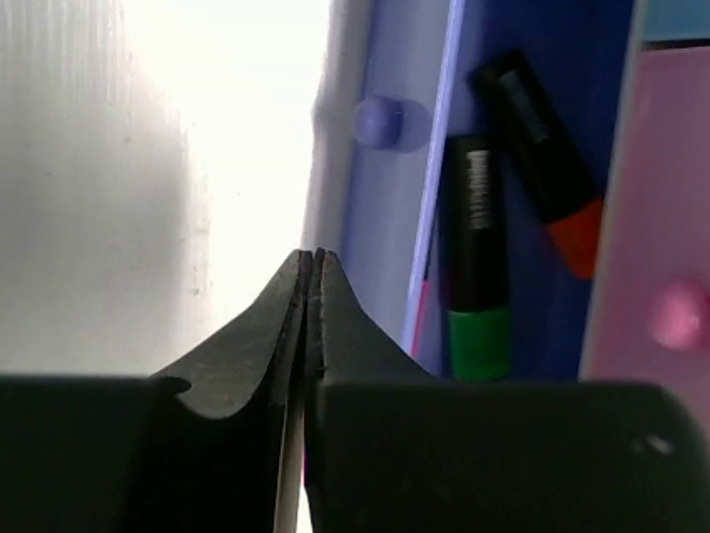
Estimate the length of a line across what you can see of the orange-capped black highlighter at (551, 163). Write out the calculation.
True size ≈ 2.7 cm
Endpoints: (520, 181), (577, 149)
Size in the image = √((577 - 520)² + (181 - 149)²) = 65 px
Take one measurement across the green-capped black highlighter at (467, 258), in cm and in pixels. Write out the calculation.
True size ≈ 2.8 cm
Endpoints: (437, 259), (504, 257)
Size in the image = √((504 - 437)² + (259 - 257)²) = 67 px
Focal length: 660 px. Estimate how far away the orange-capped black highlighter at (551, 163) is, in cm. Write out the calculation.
Depth = focal length × true size / size in the image = 660 × 2.7 / 65 = 27.4 cm
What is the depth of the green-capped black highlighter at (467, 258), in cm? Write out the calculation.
Depth = focal length × true size / size in the image = 660 × 2.8 / 67 = 27.6 cm
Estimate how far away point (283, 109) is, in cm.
25.7
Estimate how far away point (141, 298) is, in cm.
25.4
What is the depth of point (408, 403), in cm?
3.3
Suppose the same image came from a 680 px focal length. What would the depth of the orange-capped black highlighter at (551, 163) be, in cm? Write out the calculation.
Depth = focal length × true size / size in the image = 680 × 2.7 / 65 = 28.2 cm
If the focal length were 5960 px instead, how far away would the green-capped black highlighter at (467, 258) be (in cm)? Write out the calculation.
Depth = focal length × true size / size in the image = 5960 × 2.8 / 67 = 249.1 cm
